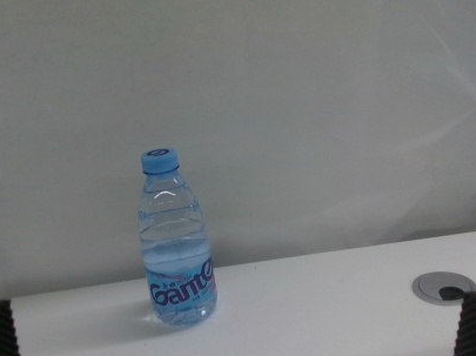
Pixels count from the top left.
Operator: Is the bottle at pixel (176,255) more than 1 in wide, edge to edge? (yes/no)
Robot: yes
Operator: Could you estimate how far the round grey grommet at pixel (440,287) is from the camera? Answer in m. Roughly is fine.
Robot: 0.51
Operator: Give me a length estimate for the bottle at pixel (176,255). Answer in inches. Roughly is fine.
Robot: 7
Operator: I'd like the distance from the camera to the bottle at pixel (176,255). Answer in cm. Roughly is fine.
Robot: 48
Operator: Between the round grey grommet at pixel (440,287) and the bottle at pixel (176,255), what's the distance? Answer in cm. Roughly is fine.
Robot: 25
